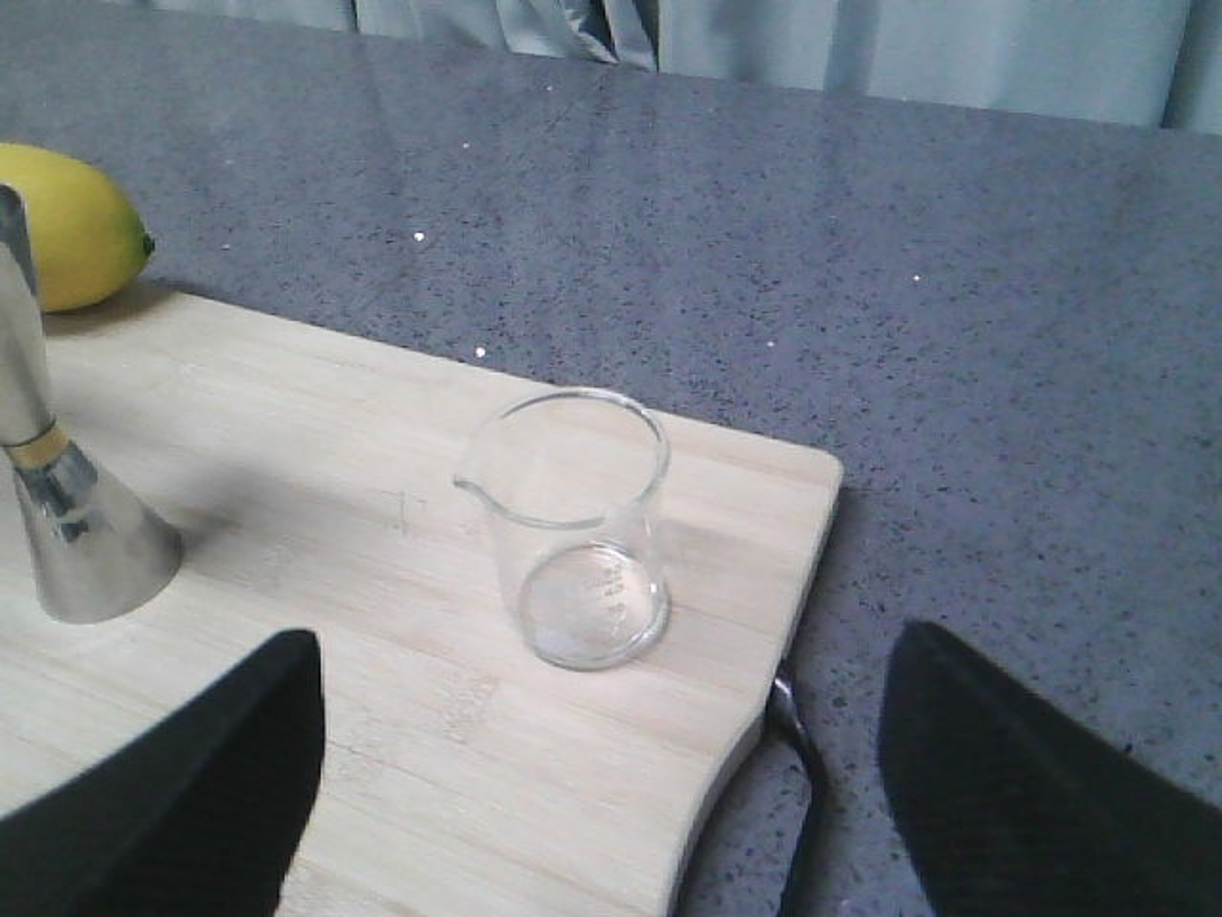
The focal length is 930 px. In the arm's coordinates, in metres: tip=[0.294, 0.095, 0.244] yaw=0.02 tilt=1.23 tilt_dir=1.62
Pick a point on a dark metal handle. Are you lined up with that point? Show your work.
Dark metal handle: at (812, 780)
Where the gripper would land if it went straight down: below the picture
Offset right in the picture ≈ 0.039 m
Offset up in the picture ≈ 0.055 m
Picture right, in the arm's axes = (cos(yaw), sin(yaw)) = (cos(0.02), sin(0.02)) = (1.000, 0.020)
Picture up, in the arm's axes = (-sin(yaw), cos(yaw)) = (-0.020, 1.000)
Move = offset right · picture right + offset up · picture up = 0.039 · (1.000, 0.020) + 0.055 · (-0.020, 1.000) = (0.038, 0.056) m
Target = tip + move = (0.294, 0.095) + (0.038, 0.056) = (0.332, 0.151) m
Distance to move = √(0.038² + 0.056²) = 0.068 m
Lined up (within 0.02 m)? 0.068 ≥ 0.02, so no
